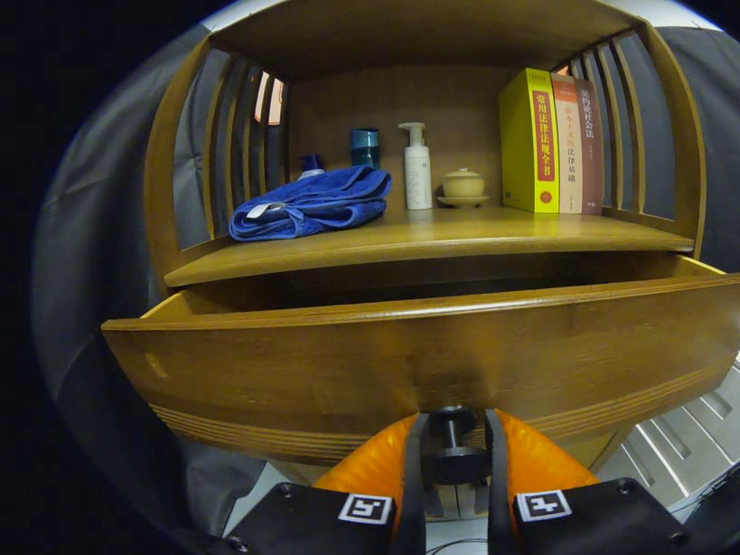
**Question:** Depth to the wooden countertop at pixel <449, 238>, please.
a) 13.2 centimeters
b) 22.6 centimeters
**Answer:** b)

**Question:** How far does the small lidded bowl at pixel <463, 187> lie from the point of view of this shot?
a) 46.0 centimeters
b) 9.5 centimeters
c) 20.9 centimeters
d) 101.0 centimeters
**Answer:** a)

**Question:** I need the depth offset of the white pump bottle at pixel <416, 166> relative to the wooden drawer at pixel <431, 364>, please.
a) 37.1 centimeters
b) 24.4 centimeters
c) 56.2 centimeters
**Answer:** a)

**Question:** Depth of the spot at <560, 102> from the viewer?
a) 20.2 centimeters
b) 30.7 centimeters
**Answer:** b)

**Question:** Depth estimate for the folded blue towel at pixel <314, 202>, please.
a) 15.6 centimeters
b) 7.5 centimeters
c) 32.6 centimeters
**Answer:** c)

